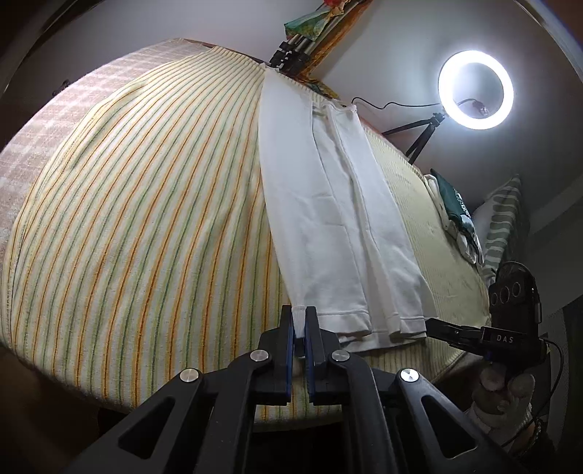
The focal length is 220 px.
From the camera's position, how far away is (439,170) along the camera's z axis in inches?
27.24

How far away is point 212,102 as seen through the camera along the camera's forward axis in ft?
0.662

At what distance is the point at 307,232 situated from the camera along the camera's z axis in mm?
177

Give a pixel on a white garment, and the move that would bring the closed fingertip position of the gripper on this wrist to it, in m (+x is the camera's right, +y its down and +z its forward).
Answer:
[328, 218], offset (0.032, -0.065, 0.070)

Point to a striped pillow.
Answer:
[503,223]

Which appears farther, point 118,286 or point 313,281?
point 313,281

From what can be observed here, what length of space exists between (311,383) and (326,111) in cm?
40.5

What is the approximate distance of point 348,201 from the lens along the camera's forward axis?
9.34 inches

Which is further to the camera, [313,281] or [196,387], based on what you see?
[313,281]

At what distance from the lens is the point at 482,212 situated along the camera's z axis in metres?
0.729

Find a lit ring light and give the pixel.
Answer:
(475, 90)

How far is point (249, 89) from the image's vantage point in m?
0.262

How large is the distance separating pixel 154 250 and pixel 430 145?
2.729 feet

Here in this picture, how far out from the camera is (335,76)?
0.449 metres

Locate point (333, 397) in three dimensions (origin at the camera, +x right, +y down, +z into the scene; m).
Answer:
(0.013, 0.048, 0.062)

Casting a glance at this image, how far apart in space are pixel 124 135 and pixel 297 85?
0.373 m

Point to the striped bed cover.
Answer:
(145, 218)

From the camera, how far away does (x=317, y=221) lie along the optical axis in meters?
0.191

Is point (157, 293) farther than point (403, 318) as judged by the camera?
No

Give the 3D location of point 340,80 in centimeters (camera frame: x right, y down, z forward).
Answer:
(12.5, -45.7, 45.7)

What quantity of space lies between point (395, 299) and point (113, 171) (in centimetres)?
26.0
